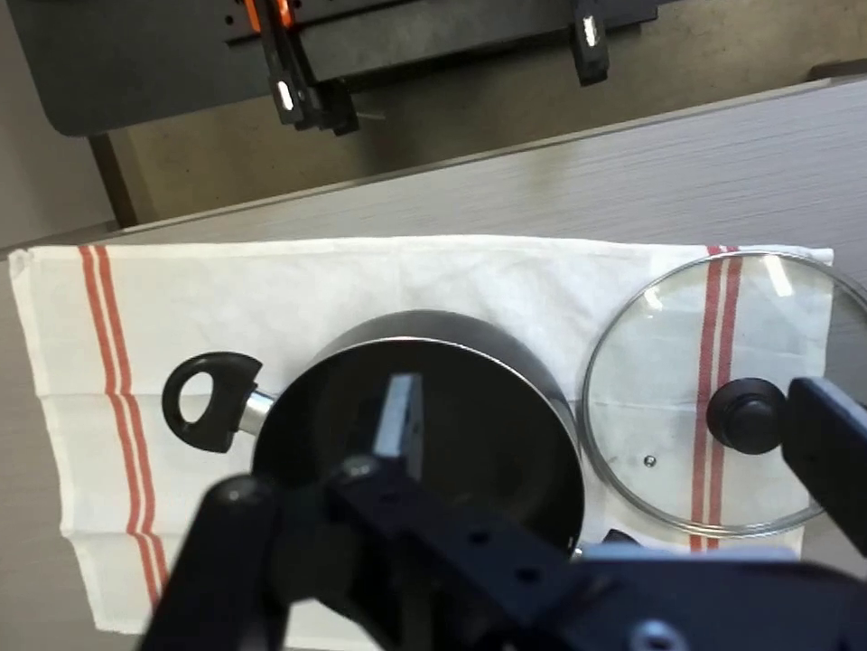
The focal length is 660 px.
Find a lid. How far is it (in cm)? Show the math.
Location: (752, 319)
Edge pixels: (635, 505), (842, 275)
Size in the image = √((842 − 635)² + (505 − 275)²) = 309 px
Actual size ≈ 25.0 cm
Depth = focal length × actual size / size in the image = 660 × 25.0 / 309 = 53.4 cm
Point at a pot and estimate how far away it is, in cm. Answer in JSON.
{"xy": [499, 441], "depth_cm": 57.1}
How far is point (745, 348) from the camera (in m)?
0.526
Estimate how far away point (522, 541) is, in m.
0.091
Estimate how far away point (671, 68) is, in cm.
133.4
